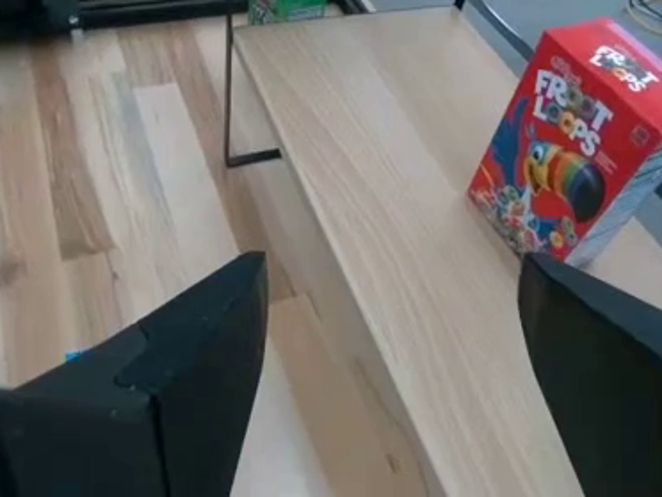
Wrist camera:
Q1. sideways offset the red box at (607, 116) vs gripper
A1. Right by 10.2 cm

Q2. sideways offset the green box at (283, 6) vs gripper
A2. Left by 6.5 cm

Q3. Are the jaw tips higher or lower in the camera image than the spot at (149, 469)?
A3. Higher

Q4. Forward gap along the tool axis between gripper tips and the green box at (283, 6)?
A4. 44.1 cm

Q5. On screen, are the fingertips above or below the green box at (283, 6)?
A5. Below

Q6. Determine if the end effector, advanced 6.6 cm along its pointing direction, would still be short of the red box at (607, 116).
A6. Yes

